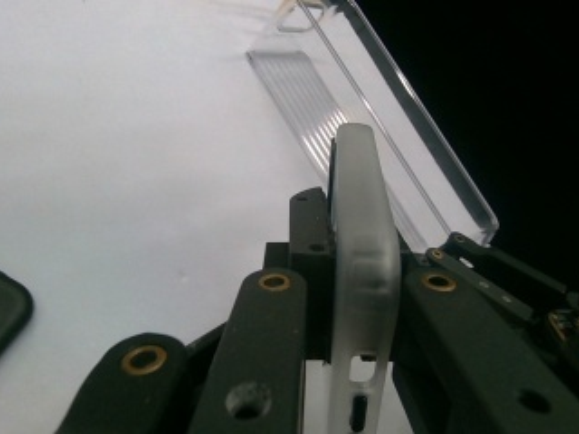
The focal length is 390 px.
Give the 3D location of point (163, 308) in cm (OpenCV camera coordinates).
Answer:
(-6.6, 4.8, 20.7)

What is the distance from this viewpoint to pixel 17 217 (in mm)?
184

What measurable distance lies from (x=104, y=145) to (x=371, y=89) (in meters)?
0.348

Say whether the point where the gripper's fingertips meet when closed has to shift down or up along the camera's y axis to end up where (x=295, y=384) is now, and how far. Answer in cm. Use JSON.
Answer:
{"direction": "down", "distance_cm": 2.0}

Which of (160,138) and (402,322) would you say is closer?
(402,322)

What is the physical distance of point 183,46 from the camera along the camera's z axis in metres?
0.308

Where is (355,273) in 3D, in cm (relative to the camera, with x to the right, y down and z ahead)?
(1.3, 1.1, 7.8)

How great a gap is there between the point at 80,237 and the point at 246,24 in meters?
0.271

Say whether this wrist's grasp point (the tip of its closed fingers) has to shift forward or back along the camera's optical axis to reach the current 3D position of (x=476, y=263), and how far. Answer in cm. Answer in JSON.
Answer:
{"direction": "forward", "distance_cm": 8.6}

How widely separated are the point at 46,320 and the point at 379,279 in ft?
0.527

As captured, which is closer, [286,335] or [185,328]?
[286,335]

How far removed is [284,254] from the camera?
0.097 m

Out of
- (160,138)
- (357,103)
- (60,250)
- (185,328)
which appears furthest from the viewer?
(357,103)

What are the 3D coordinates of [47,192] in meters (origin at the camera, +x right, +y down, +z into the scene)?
(-0.121, -0.012, 0.197)

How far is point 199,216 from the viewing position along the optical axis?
24.8 cm

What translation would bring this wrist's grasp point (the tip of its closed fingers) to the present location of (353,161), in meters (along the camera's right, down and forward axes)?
(0.008, -0.018, 0.000)

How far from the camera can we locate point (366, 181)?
0.324 feet

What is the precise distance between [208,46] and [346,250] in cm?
29.8

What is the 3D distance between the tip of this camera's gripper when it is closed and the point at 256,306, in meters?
0.047

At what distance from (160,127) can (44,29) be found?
0.283ft

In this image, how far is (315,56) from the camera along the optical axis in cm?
42.5

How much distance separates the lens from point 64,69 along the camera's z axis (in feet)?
0.766

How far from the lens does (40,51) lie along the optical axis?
0.751 ft

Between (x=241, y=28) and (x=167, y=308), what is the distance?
276 mm

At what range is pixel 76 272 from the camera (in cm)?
18.9

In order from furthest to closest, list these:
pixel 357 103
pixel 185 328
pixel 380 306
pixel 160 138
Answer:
1. pixel 357 103
2. pixel 160 138
3. pixel 185 328
4. pixel 380 306
